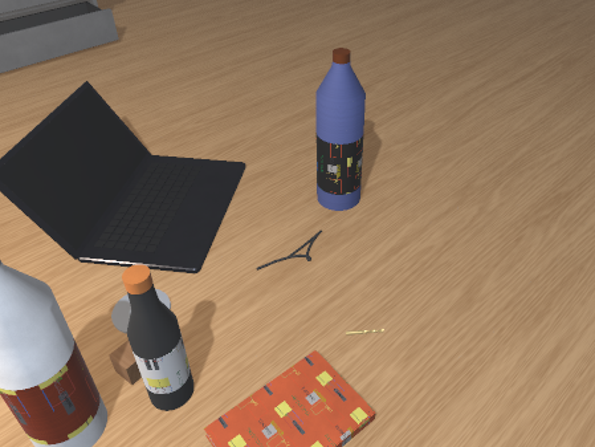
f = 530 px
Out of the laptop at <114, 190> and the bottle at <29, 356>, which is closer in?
The bottle is nearer the lens.
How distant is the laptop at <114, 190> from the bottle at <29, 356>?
Approximately 53.9cm.
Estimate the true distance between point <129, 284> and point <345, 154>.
It comes to 48.2cm.
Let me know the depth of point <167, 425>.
Close to 72.7cm.
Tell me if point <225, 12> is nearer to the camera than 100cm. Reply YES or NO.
NO.
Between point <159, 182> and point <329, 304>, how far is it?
Best guess: 46.5cm.
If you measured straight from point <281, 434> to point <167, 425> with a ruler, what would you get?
approx 15.4cm
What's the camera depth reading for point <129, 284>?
Approximately 60.2cm.
